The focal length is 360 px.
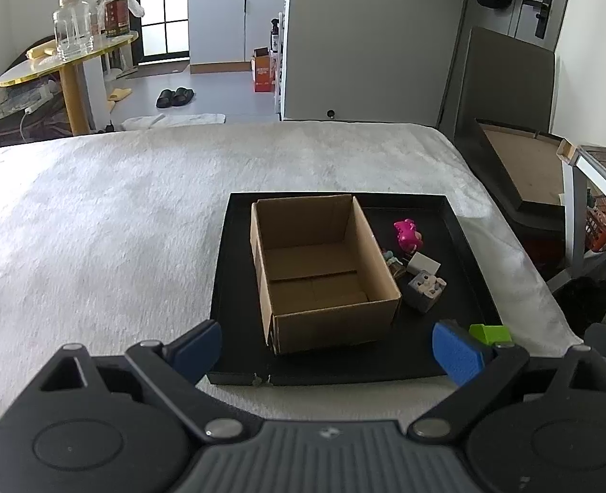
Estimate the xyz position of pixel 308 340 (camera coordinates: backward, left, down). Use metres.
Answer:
(-0.405, -0.005, 0.109)

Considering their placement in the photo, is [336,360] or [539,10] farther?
[539,10]

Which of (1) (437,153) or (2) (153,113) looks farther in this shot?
(2) (153,113)

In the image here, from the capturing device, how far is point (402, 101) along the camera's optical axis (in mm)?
1799

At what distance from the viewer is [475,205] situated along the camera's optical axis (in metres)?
0.67

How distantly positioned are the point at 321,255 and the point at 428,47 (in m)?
1.61

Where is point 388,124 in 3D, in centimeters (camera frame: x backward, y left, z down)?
(-92.5, -23.4, -33.7)

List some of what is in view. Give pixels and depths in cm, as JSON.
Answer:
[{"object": "black tray", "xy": [471, 250], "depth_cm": 53.4}]

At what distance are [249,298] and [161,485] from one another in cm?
44.6

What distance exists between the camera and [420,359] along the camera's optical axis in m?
0.43

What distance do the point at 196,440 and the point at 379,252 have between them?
1.293 ft

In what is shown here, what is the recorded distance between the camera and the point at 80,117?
3.497 ft

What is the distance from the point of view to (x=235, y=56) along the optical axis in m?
2.61

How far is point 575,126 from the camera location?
2.851 feet

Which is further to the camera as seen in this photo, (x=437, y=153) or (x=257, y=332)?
(x=437, y=153)

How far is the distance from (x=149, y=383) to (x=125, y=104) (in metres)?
2.65

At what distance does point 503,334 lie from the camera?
40.8 centimetres

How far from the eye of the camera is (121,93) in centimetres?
227.8
